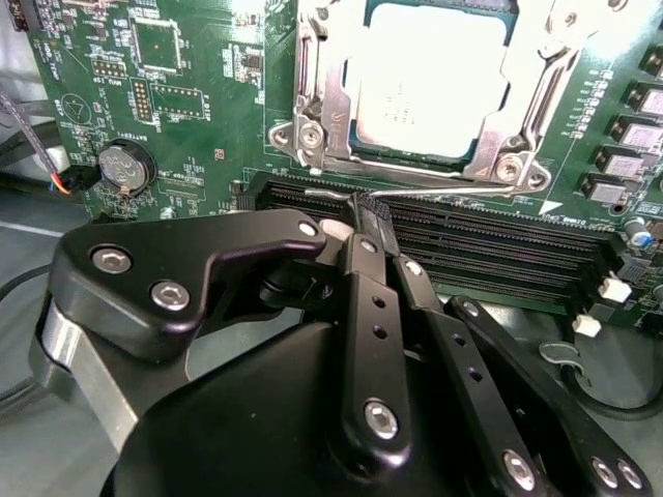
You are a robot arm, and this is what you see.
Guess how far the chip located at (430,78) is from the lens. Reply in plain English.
The camera is 12.6cm from the chip located at (430,78).
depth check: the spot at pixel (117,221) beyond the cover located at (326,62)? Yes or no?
yes
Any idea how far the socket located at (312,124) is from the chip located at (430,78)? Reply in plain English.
I get 4.2cm.
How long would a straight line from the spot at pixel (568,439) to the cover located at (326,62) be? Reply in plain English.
About 11.9cm, straight-line.
